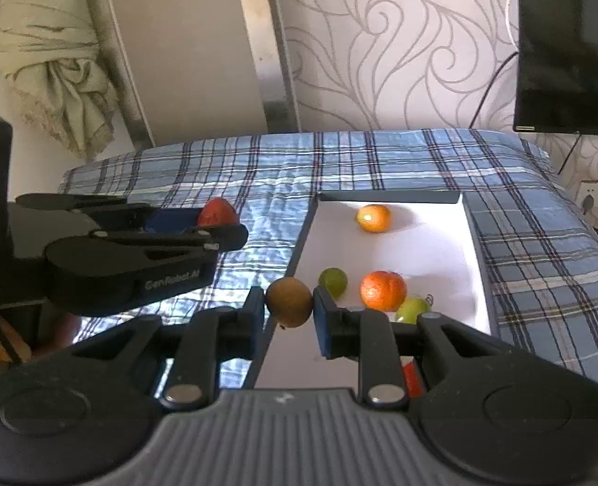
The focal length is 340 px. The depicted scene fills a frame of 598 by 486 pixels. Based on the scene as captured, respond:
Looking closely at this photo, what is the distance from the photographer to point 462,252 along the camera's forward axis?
1.087ft

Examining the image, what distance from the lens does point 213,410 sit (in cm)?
5.4

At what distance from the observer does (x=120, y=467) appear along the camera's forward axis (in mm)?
38

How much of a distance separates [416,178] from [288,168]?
0.640 feet

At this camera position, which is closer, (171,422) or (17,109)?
(171,422)

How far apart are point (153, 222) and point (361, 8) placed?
57.2 cm

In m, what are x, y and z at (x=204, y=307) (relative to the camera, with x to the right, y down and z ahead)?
(-0.095, 0.067, 0.342)

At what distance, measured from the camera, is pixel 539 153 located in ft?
1.637

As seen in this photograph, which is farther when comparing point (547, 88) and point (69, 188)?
point (69, 188)

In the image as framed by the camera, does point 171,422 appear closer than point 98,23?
Yes

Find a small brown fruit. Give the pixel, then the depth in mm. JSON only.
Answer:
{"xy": [288, 300], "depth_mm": 131}

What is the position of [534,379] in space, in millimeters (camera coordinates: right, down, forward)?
(48, 29, 55)

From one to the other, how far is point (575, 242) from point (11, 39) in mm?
964

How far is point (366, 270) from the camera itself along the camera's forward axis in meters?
0.344

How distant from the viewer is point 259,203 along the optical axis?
467mm

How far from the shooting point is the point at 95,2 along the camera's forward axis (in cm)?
50.0

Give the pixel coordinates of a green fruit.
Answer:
(412, 310)

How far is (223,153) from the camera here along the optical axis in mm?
568

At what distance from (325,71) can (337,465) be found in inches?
27.50
